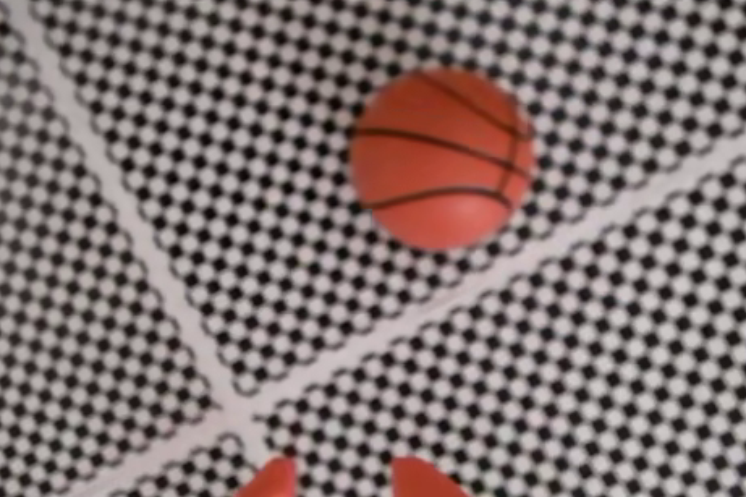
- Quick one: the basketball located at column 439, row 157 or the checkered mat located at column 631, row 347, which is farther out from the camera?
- the checkered mat
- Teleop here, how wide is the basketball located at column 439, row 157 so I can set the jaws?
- 5.8 centimeters
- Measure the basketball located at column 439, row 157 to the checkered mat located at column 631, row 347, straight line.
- 12.8 centimeters
